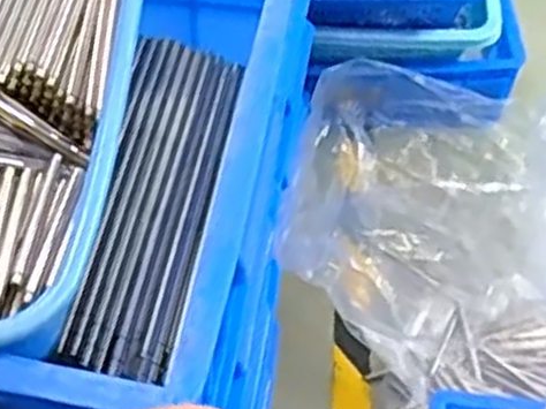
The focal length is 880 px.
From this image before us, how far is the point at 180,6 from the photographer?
1.835 feet

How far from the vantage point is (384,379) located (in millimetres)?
930

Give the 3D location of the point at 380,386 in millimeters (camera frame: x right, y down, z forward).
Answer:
(107, 185, 932)

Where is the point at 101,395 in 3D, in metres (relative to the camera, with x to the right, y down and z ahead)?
(-0.071, 0.080, 0.363)

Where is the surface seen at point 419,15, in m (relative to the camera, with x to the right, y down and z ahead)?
(0.161, -0.212, 1.018)

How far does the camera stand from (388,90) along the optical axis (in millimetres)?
1080

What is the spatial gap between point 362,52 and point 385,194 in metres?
0.165

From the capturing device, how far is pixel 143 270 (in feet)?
1.532

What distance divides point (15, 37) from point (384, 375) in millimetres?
576

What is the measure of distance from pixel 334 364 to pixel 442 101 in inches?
13.51

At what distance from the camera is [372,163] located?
1.057 metres

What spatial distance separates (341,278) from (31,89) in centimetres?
51.4

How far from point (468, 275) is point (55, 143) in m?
0.605

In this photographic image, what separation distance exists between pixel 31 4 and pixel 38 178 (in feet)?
0.424

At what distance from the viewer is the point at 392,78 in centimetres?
107.0

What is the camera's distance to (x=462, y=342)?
934 millimetres

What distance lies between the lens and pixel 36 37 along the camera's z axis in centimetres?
49.9

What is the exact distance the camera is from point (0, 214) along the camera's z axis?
0.422 meters
